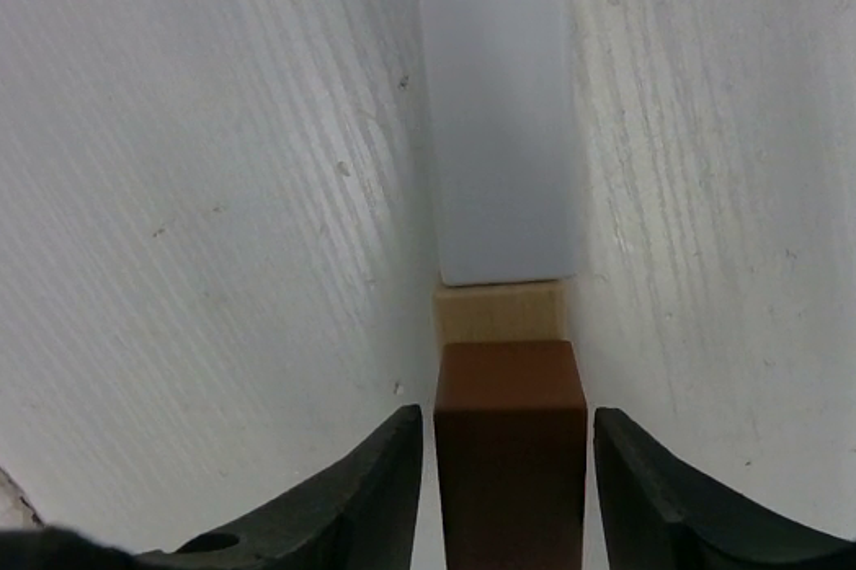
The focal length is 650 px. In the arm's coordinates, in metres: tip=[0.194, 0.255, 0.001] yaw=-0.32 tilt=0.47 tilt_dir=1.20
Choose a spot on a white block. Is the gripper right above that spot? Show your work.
White block: pixel (499, 54)
Going straight down, the gripper lands at: (515, 404)
Gap right in the image ≈ -0.003 m
Gap up in the image ≈ 0.075 m
Image right, in the arm's axes = (cos(yaw), sin(yaw)) = (cos(-0.32), sin(-0.32)) = (0.949, -0.315)
Image up, in the arm's axes = (-sin(yaw), cos(yaw)) = (0.315, 0.949)
Move = gap right × image right + gap up × image up = -0.003 × (0.949, -0.315) + 0.075 × (0.315, 0.949) = (0.021, 0.072) m
New position = tip + move = (0.194, 0.255) + (0.021, 0.072) = (0.215, 0.327) m
Distance to move = √(0.021² + 0.072²) = 0.075 m
Lined up (within 0.02 m)? 0.075 ≥ 0.02, so no
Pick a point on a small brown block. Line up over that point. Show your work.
Small brown block: pixel (510, 399)
Going straight down, the gripper lands at: (515, 404)
Gap right in the image ≈ -0.001 m
Gap up in the image ≈ 0.012 m
Image right, in the arm's axes = (cos(yaw), sin(yaw)) = (cos(-0.32), sin(-0.32)) = (0.949, -0.315)
Image up, in the arm's axes = (-sin(yaw), cos(yaw)) = (0.315, 0.949)
Move = gap right × image right + gap up × image up = -0.001 × (0.949, -0.315) + 0.012 × (0.315, 0.949) = (0.003, 0.012) m
New position = tip + move = (0.194, 0.255) + (0.003, 0.012) = (0.197, 0.267) m
Distance to move = √(0.003² + 0.012²) = 0.012 m
Already lined up (within 0.02 m)? 0.012 < 0.02, so yes
